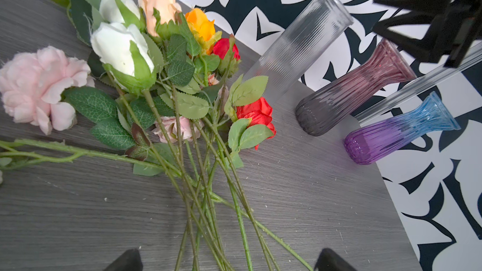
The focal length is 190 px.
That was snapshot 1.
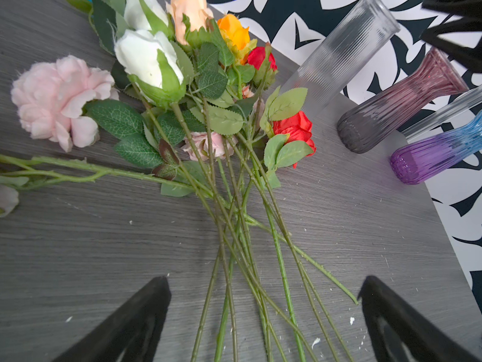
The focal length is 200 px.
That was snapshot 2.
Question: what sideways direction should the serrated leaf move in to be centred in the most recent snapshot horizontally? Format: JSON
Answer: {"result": "right"}

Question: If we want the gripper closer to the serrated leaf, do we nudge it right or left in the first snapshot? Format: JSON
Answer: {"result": "left"}

